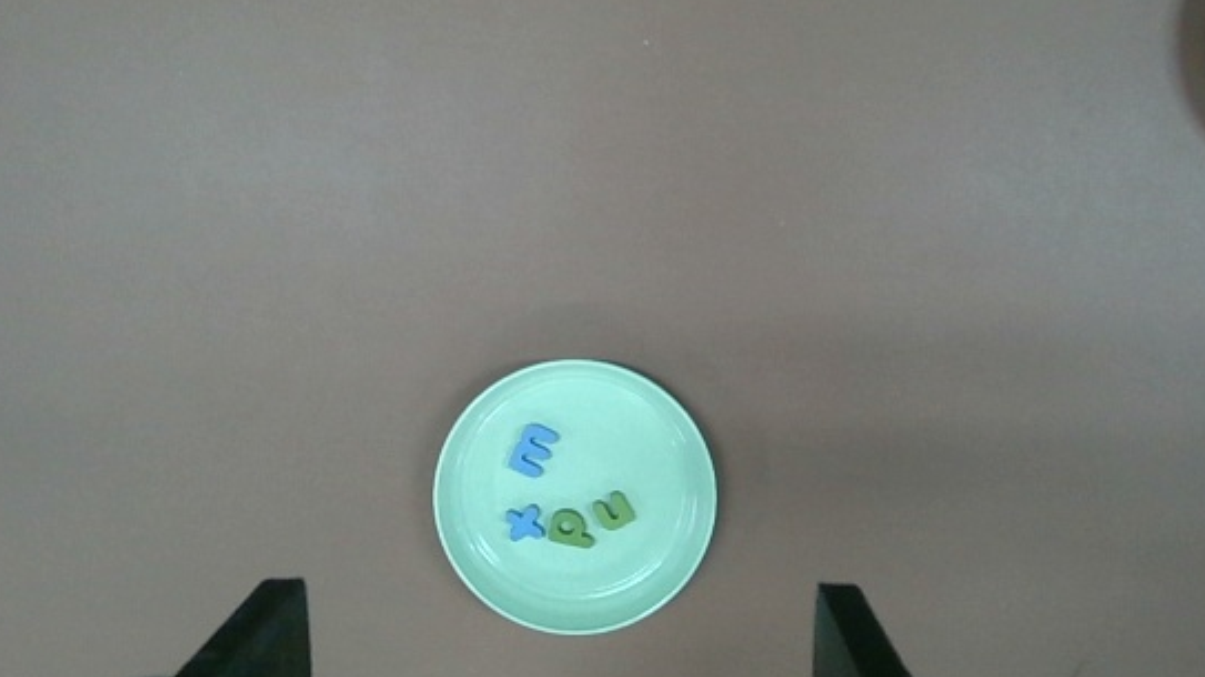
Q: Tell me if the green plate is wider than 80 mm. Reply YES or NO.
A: YES
